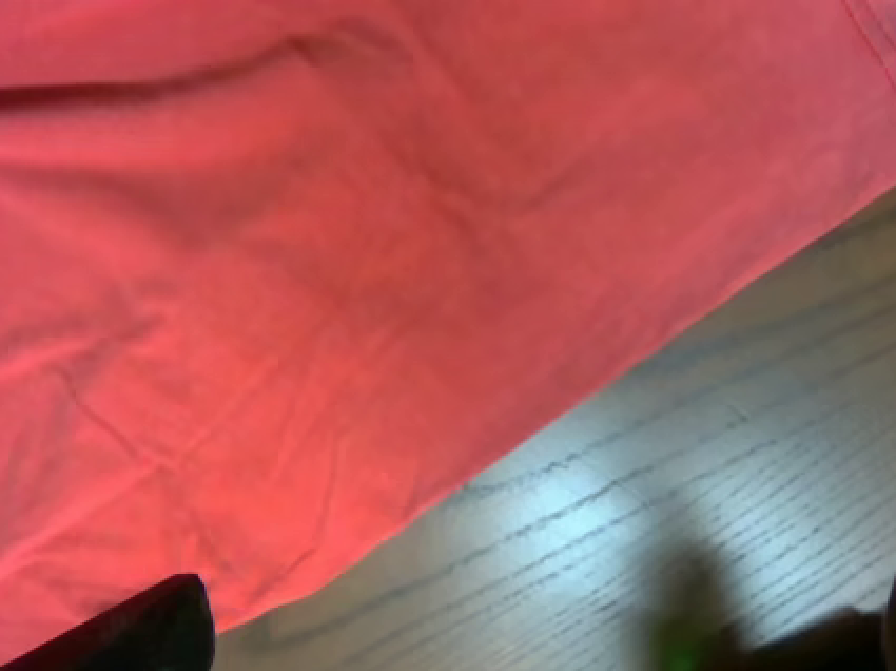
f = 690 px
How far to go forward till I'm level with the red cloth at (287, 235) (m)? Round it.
0.21 m.

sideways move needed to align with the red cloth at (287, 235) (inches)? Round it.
4 in left.

